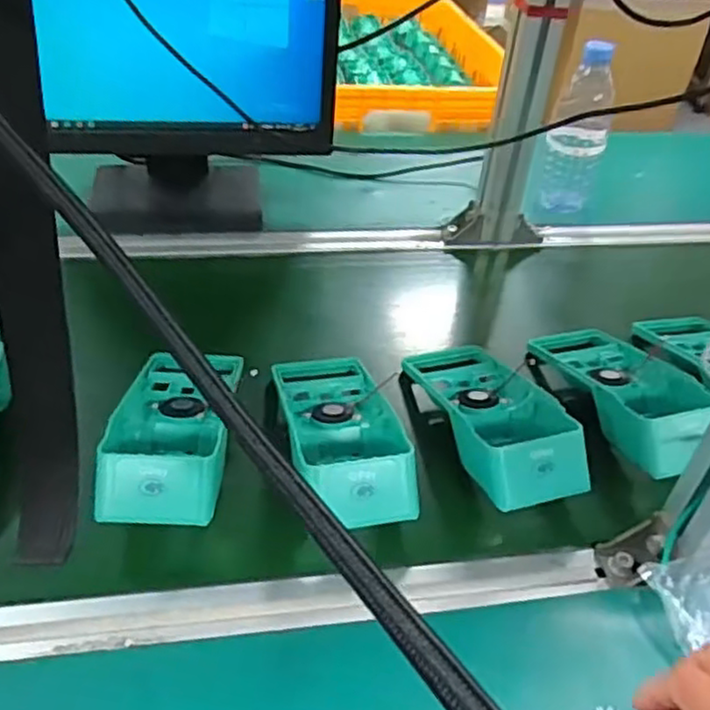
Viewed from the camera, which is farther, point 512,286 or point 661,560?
point 512,286

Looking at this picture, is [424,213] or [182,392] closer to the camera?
[182,392]

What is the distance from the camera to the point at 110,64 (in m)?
0.731

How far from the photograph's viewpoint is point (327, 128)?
79.8cm

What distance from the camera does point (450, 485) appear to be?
0.540 m

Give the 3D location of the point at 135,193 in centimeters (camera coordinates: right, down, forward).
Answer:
(-26.6, -19.6, 84.3)

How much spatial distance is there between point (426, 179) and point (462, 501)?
54.9 cm

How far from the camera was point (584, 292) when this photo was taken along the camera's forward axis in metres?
0.766

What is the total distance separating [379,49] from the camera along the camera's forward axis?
1419 millimetres

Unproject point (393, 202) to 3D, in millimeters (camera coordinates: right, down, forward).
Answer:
(52, -206, 944)

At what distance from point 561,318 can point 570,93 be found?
28.1 centimetres

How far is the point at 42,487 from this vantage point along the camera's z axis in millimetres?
302

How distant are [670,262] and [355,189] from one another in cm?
40.4

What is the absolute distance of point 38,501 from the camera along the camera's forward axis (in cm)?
30.2

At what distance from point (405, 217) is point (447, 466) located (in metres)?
0.480

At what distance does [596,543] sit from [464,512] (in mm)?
95

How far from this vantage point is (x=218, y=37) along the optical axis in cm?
68.7

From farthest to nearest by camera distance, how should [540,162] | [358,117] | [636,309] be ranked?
[358,117], [540,162], [636,309]

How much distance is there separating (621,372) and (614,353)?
0.028 m

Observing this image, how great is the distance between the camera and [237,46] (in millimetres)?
701

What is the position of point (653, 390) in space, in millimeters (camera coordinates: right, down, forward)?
(257, 31, 600)

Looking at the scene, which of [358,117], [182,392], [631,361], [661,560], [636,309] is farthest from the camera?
[358,117]

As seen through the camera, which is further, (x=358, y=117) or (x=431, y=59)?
(x=431, y=59)
